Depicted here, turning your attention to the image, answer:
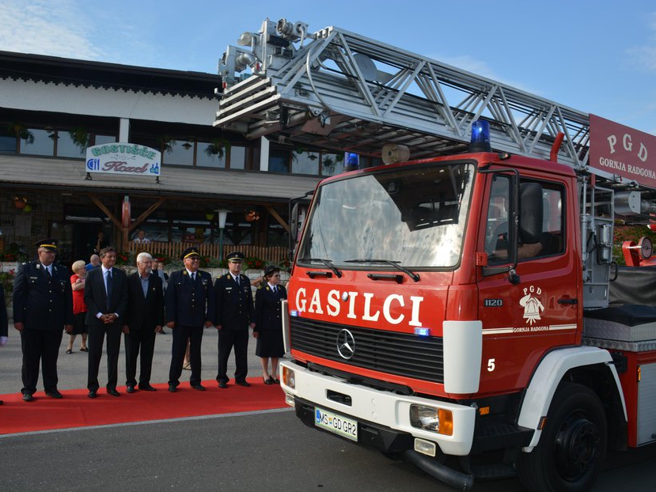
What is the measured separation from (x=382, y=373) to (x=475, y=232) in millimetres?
1158

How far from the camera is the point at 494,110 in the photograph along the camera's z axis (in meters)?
5.85

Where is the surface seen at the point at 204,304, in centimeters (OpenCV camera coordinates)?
(-167, 80, 765)

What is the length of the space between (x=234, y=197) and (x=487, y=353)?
14852 millimetres

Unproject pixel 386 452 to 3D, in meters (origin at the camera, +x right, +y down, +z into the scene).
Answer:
(0.39, 1.39, 3.82)

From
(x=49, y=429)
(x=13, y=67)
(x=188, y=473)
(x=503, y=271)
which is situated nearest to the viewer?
(x=503, y=271)

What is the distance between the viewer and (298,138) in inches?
217

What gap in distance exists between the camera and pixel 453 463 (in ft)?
14.1

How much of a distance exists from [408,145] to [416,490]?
3.13 meters

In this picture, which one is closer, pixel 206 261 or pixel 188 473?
pixel 188 473

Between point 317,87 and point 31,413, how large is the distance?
4.63 meters

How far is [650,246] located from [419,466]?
6.20 meters

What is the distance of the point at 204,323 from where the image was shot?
25.4 ft

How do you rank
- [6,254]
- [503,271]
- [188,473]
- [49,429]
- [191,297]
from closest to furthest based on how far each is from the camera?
[503,271], [188,473], [49,429], [191,297], [6,254]

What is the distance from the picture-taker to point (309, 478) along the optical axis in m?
4.49

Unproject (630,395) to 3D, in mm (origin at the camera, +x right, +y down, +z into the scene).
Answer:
(2362, 1172, 4454)

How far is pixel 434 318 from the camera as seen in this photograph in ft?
11.9

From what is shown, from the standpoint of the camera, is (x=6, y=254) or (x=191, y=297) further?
(x=6, y=254)

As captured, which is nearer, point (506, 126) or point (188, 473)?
point (188, 473)

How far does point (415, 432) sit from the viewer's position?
143 inches

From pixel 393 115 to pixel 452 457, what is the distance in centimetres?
294

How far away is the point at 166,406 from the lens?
6654 mm

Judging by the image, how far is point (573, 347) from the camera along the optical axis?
4.24 meters
